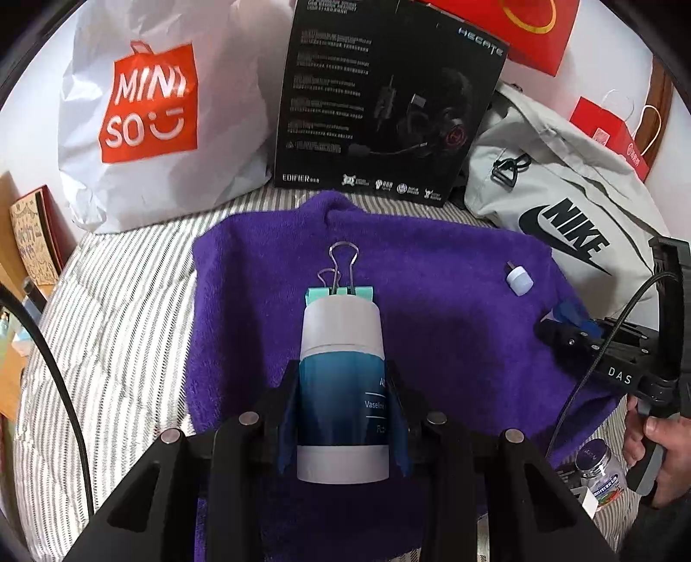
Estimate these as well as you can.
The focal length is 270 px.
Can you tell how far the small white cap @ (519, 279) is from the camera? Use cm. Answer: 21.5 cm, roughly.
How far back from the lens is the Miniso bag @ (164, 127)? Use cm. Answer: Maybe 12.2 cm.
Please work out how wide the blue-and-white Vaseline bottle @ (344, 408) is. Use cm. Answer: Roughly 3.2 cm.
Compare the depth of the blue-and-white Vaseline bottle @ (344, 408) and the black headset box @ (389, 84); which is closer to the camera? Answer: The blue-and-white Vaseline bottle is closer to the camera.
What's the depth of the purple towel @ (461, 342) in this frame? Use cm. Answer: It's 17.9 cm away.
